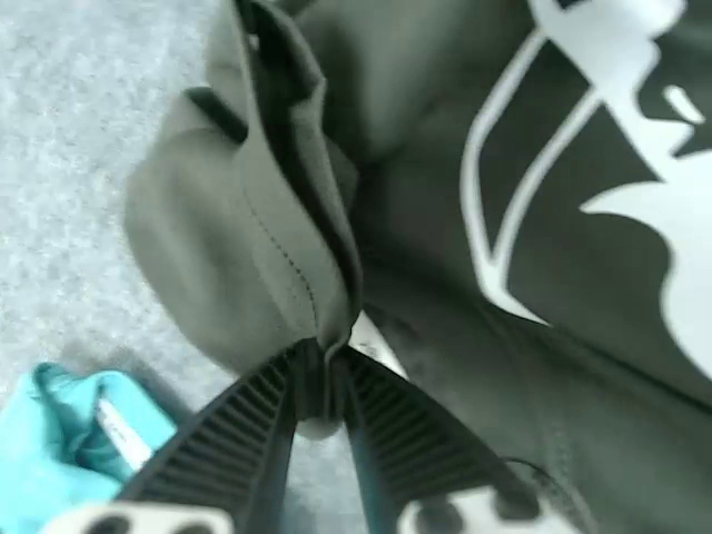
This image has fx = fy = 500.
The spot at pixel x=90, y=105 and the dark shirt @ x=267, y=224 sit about 13 cm from each other.
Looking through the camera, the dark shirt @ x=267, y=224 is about 14 cm away.
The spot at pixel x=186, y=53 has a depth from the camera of 19 cm.
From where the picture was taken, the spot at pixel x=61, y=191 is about 22 cm away.
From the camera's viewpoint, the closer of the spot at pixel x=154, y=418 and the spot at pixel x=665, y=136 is the spot at pixel x=665, y=136.
